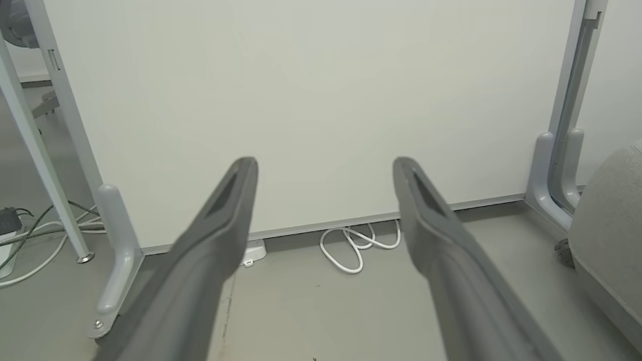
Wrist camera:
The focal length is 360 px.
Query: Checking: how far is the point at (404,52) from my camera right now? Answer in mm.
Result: ~649 millimetres.
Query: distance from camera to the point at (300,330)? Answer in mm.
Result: ~692 millimetres.
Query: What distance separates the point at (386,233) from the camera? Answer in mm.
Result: ~896 millimetres.
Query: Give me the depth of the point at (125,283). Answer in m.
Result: ~0.733 metres.
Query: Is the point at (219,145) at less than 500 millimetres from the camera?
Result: No.
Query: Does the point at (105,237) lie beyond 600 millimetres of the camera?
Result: Yes.
